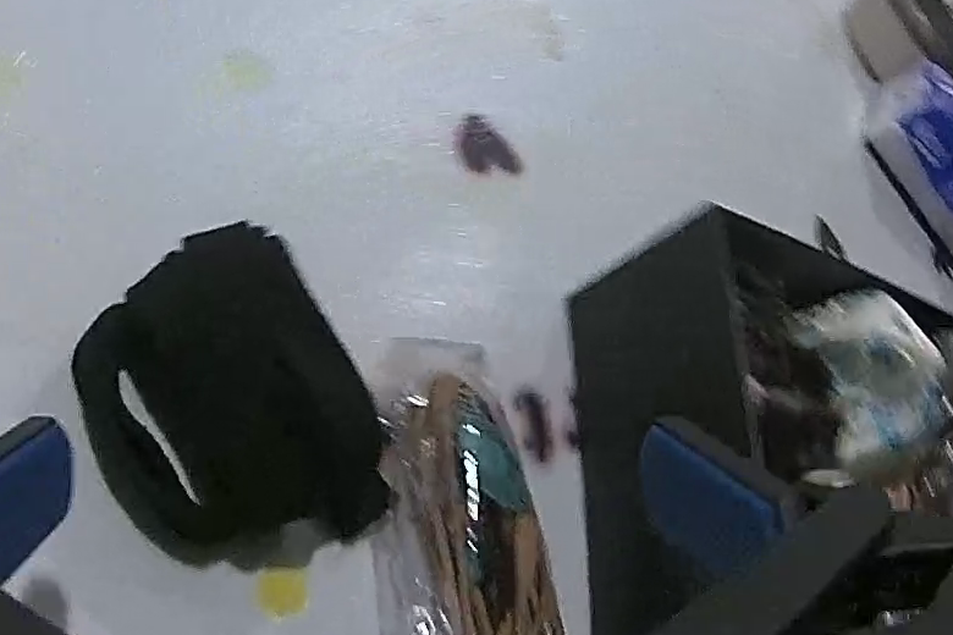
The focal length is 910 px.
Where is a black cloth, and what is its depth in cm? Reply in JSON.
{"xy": [241, 374], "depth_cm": 19.9}
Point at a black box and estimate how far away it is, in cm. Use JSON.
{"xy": [655, 330], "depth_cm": 26.6}
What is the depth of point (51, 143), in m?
0.237
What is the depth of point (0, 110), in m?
0.233
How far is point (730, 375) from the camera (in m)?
0.234
